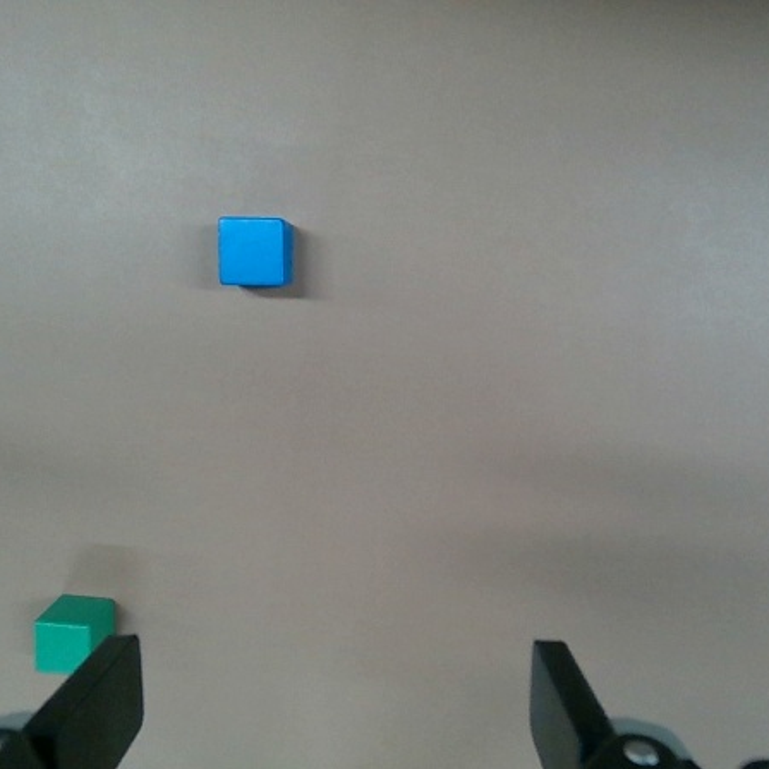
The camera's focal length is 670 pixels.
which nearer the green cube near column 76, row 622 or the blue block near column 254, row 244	blue block
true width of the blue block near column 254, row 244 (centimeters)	5.5
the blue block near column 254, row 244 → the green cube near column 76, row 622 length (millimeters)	359
